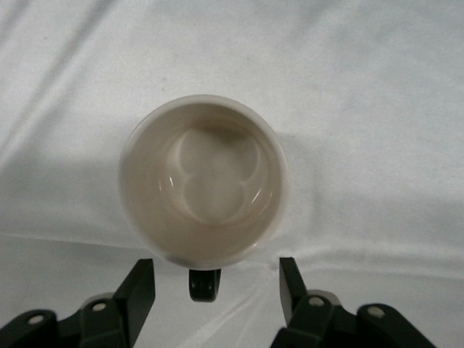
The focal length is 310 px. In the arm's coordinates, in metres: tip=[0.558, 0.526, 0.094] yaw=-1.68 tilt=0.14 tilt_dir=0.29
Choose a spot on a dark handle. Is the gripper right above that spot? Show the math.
Dark handle: at (204, 281)
Going straight down, the gripper lands at: (219, 261)
Gap right in the picture ≈ -0.010 m
Gap up in the picture ≈ -0.014 m
Picture right, in the arm's axes = (cos(yaw), sin(yaw)) = (cos(-1.68), sin(-1.68)) = (-0.109, -0.994)
Picture up, in the arm's axes = (-sin(yaw), cos(yaw)) = (0.994, -0.109)
Move = gap right * picture right + gap up * picture up = -0.010 * (-0.109, -0.994) + (-0.014) * (0.994, -0.109) = (-0.013, 0.011) m
Goal = tip + move = (0.558, 0.526) + (-0.013, 0.011) = (0.545, 0.537) m
Distance to move = sqrt((-0.013)^2 + 0.011^2) = 0.017 m
Lined up (within 0.02 m)? 0.017 < 0.02, so yes
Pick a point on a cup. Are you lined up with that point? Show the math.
Cup: at (204, 183)
Going straight down, the gripper lands at: (219, 261)
Gap right in the picture ≈ -0.018 m
Gap up in the picture ≈ 0.039 m
Picture right, in the arm's axes = (cos(yaw), sin(yaw)) = (cos(-1.68), sin(-1.68)) = (-0.109, -0.994)
Picture up, in the arm's axes = (-sin(yaw), cos(yaw)) = (0.994, -0.109)
Move = gap right * picture right + gap up * picture up = -0.018 * (-0.109, -0.994) + 0.039 * (0.994, -0.109) = (0.041, 0.014) m
Goal = tip + move = (0.558, 0.526) + (0.041, 0.014) = (0.599, 0.540) m
Distance to move = sqrt(0.041^2 + 0.014^2) = 0.043 m
Lined up (within 0.02 m)? 0.043 >= 0.02, so no
